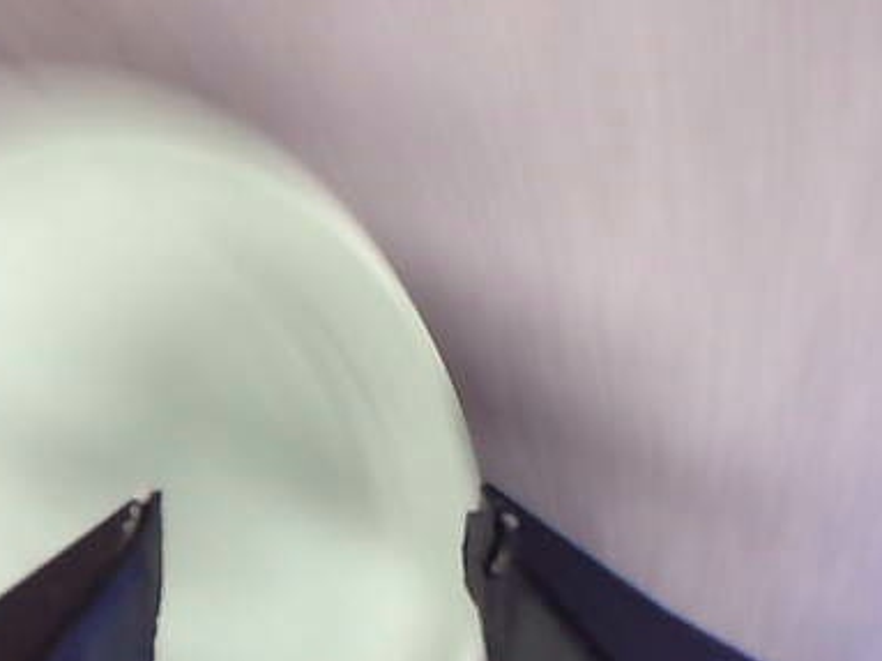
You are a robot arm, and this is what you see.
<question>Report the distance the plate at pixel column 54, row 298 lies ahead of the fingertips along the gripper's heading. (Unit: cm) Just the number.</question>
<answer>13.9</answer>
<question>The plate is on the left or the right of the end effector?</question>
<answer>left</answer>
